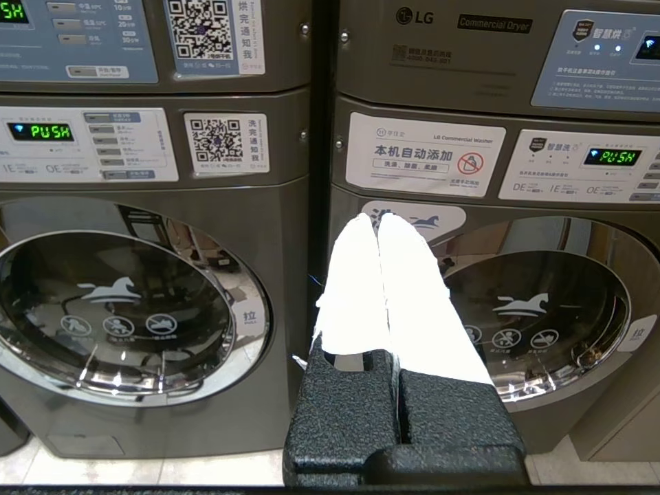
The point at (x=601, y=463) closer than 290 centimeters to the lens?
yes
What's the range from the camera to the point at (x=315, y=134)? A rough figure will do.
63 centimeters
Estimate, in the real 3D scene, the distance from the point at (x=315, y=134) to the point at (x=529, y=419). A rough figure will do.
86 centimeters
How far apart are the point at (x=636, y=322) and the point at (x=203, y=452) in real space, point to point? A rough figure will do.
106 centimeters
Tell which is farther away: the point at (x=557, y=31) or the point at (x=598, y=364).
the point at (x=598, y=364)
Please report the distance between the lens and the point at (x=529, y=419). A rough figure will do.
105 centimeters
